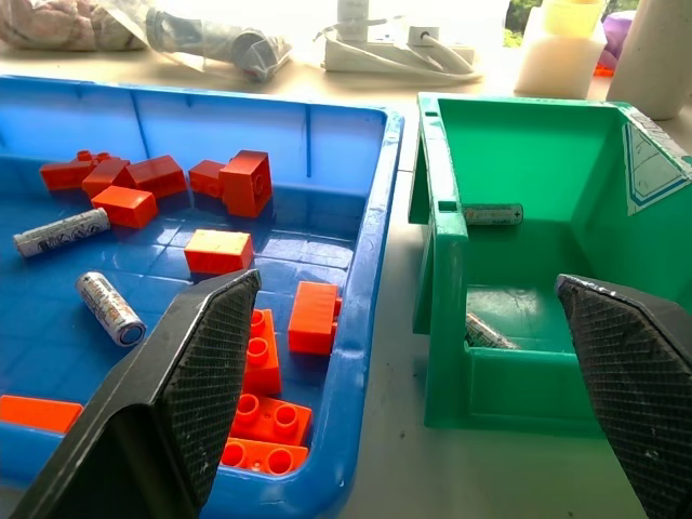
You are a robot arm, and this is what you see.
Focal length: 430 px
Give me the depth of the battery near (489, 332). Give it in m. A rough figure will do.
0.22 m
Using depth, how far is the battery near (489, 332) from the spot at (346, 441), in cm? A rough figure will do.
12 cm
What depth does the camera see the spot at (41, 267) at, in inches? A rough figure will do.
11 in
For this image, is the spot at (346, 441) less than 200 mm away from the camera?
Yes
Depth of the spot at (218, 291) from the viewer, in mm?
81 mm
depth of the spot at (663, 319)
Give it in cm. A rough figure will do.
7 cm
